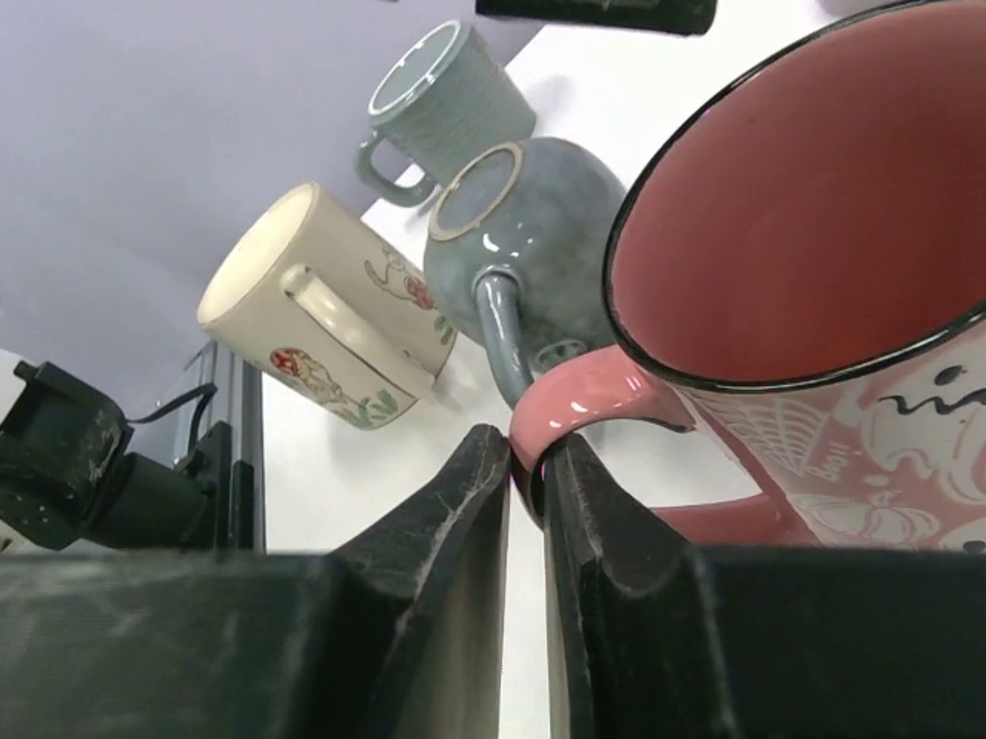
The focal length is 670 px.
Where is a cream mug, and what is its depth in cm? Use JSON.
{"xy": [319, 307], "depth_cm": 31.5}
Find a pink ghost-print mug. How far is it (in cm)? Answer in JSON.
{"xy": [886, 277], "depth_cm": 16.3}
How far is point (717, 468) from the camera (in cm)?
23.5
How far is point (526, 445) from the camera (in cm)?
14.0
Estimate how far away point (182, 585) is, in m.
0.032
